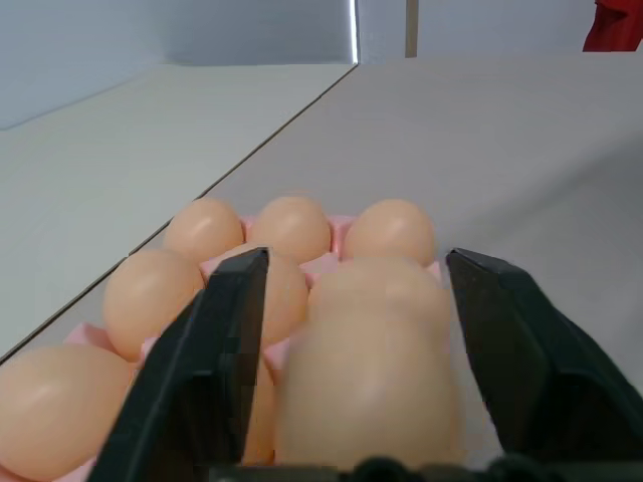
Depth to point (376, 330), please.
9.6 cm.

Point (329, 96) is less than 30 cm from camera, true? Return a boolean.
False

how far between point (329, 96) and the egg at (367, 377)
43.5 cm.

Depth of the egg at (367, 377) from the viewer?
8.6 cm.

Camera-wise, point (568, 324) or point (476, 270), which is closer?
Point (568, 324).

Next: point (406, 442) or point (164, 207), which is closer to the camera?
Point (406, 442).

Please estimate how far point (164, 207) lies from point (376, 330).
23.6 cm.

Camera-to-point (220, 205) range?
20.0 cm.

